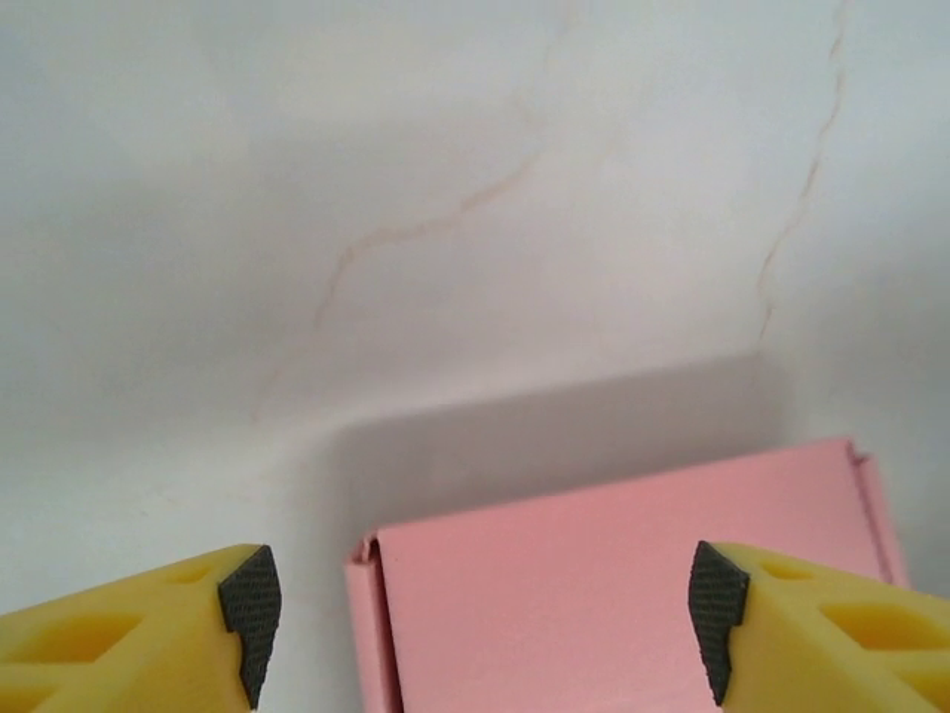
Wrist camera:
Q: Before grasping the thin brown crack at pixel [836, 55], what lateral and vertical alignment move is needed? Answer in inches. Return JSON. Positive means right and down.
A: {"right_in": 5.9, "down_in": -3.2}
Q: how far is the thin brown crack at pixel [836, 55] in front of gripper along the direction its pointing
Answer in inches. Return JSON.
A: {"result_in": 8.2}
